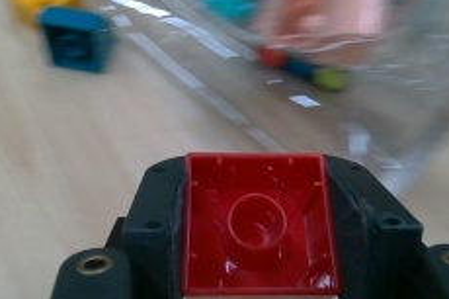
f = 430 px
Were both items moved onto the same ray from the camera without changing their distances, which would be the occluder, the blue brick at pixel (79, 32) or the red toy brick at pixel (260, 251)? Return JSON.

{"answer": "the red toy brick"}

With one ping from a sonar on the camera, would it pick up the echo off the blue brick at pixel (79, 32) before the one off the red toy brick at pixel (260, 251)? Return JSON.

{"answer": "no"}

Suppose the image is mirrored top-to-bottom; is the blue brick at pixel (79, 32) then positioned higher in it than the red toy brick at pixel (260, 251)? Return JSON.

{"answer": "no"}

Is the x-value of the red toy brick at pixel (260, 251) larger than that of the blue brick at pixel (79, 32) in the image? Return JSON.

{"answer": "yes"}

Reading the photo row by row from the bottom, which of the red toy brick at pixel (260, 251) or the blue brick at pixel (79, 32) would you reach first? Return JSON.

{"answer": "the red toy brick"}

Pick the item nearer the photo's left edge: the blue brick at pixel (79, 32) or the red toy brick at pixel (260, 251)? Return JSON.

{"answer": "the blue brick"}

